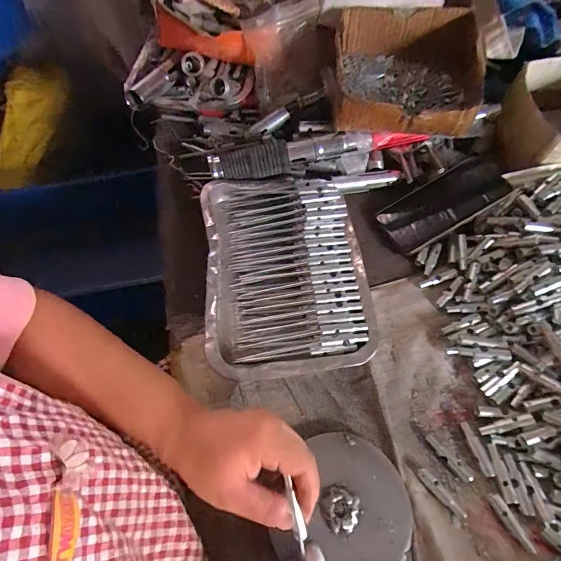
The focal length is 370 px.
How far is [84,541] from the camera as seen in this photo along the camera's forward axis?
0.677 ft

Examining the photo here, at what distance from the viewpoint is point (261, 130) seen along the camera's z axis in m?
0.528

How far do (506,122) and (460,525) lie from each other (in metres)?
0.511

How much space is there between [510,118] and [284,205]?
1.140ft

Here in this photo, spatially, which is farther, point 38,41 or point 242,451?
point 38,41

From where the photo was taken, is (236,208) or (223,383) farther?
(236,208)

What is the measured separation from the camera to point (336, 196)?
0.473 m

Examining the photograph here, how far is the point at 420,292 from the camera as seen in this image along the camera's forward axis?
457 mm

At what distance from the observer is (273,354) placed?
39.3cm

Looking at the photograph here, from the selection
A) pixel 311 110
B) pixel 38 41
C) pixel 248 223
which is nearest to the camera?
pixel 248 223

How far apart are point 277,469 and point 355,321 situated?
0.179m

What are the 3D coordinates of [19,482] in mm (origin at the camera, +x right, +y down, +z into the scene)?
(-133, 103, 190)

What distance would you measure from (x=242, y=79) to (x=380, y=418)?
491 mm

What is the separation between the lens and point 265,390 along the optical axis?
39.2cm

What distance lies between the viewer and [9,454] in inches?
7.69

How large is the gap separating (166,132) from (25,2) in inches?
25.74

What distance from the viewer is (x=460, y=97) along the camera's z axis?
49.1 cm

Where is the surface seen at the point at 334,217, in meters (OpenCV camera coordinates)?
(0.066, -0.077, 0.460)

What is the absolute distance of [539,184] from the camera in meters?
0.485

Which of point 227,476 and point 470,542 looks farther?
point 470,542

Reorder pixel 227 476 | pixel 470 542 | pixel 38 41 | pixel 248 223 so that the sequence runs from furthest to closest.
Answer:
1. pixel 38 41
2. pixel 248 223
3. pixel 470 542
4. pixel 227 476

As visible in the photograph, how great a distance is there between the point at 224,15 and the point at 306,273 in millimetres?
392

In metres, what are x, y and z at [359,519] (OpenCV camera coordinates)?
(0.071, 0.214, 0.333)
